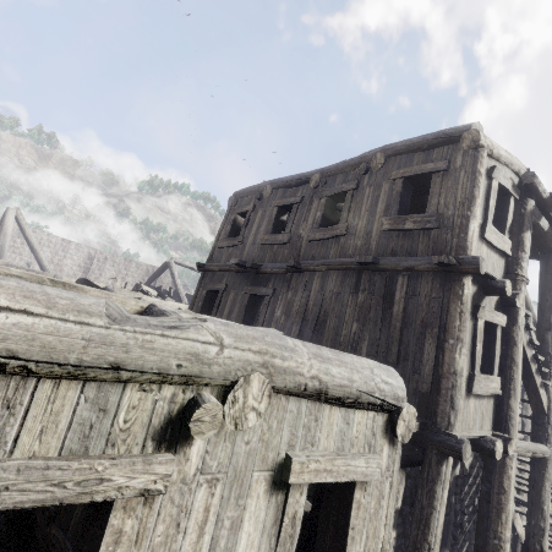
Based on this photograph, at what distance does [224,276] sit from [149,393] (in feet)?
32.6

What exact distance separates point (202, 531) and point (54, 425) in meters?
1.33

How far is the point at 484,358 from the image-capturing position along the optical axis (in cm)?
728

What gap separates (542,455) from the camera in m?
8.05

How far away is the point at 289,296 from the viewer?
31.9ft

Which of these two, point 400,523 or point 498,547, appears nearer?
point 498,547

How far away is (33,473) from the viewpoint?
230 cm

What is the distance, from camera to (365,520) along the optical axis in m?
4.03

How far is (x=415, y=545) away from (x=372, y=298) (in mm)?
4054

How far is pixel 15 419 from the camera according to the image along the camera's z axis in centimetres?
231

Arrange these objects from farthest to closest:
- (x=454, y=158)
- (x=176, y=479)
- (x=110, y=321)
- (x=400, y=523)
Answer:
(x=400, y=523), (x=454, y=158), (x=176, y=479), (x=110, y=321)

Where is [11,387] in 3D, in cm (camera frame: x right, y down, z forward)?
(-140, 59, 231)

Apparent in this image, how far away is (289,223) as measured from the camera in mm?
10889

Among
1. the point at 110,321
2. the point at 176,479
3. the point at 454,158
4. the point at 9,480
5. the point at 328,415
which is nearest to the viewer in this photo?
the point at 9,480

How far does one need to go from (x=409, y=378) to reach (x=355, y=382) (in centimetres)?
315

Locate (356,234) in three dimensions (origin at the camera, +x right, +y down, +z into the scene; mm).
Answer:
(1859, -952, 8694)

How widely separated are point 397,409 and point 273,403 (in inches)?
70.6

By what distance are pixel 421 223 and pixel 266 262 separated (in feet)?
16.4

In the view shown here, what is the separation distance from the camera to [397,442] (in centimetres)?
439

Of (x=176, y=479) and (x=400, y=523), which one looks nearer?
(x=176, y=479)

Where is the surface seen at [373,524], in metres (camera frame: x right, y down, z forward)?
(1.05, 2.61, 4.11)

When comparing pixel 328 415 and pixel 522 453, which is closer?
pixel 328 415

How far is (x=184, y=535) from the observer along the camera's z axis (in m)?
2.86
